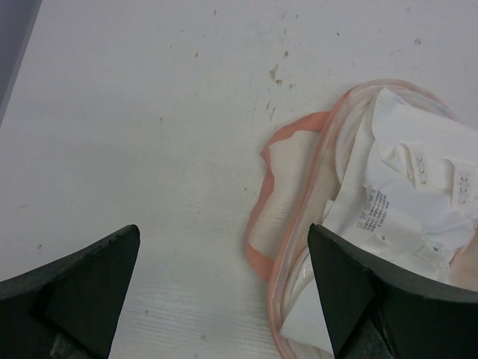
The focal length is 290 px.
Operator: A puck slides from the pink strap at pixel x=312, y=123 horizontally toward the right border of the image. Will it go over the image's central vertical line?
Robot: no
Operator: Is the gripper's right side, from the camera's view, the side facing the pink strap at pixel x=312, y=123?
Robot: yes
